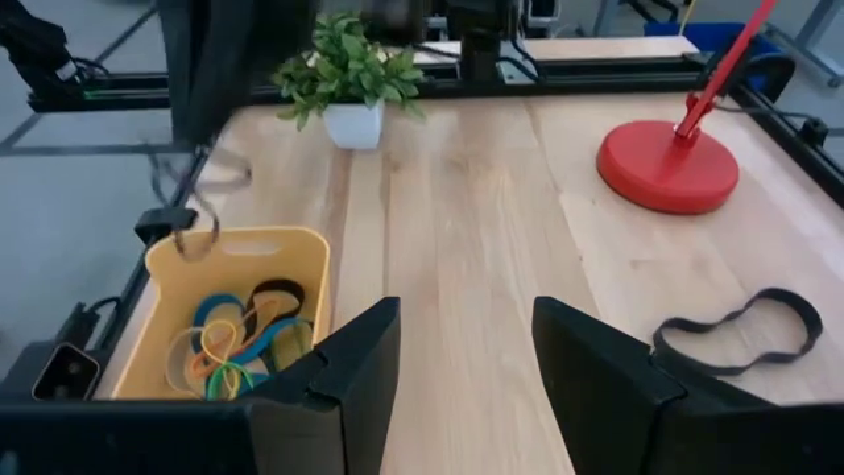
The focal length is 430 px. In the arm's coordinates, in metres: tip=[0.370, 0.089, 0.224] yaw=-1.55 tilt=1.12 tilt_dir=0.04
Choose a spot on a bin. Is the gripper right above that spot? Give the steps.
Bin: at (256, 255)
Where the gripper would land: below the picture
Error right in the picture ≈ -0.156 m
Error up in the picture ≈ 0.171 m
Picture right, in the arm's axes = (cos(yaw), sin(yaw)) = (cos(-1.55), sin(-1.55)) = (0.021, -1.000)
Picture up, in the arm's axes = (-sin(yaw), cos(yaw)) = (1.000, 0.021)
Move = error right × picture right + error up × picture up = -0.156 × (0.021, -1.000) + 0.171 × (1.000, 0.021) = (0.168, 0.160) m
Goal = tip + move = (0.370, 0.089) + (0.168, 0.160) = (0.538, 0.249) m
Length of the move = √(0.168² + 0.160²) = 0.232 m
Lined up (within 0.02 m)? 0.232 ≥ 0.02, so no
